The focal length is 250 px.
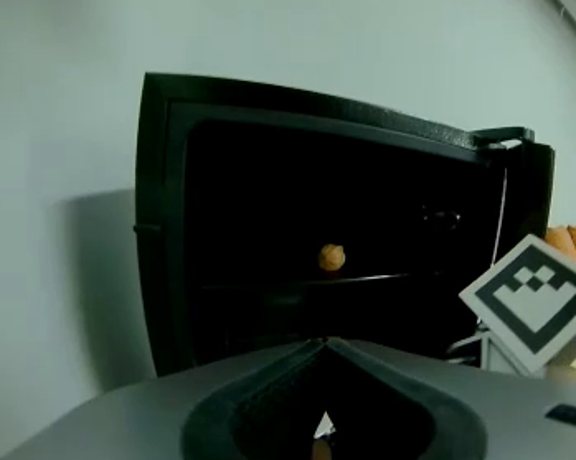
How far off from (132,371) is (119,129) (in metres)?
0.357

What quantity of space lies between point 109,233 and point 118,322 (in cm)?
13.0

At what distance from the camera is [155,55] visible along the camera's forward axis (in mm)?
283

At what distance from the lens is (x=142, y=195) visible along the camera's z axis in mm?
161

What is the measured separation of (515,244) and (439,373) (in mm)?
259

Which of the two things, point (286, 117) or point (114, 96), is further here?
point (114, 96)

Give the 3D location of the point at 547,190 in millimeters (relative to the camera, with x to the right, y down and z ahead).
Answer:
(284, -41, 188)

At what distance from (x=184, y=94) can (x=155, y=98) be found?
1.9 cm

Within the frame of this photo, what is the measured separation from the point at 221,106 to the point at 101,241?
0.268 m

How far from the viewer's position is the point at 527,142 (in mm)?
191

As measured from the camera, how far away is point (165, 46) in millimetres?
284

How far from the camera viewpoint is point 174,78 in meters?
0.150

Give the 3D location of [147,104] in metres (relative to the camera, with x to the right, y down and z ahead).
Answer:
(-0.097, -0.084, 0.149)

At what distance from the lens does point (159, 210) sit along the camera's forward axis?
16.6 centimetres

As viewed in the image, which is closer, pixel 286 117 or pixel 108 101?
pixel 286 117

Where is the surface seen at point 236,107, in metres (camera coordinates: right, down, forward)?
(-0.038, -0.085, 0.164)

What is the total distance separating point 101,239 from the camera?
30.1 centimetres

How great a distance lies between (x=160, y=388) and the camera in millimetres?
69

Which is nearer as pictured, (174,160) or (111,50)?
(174,160)

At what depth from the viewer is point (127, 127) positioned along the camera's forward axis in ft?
0.977

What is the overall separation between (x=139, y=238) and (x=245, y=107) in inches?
4.64
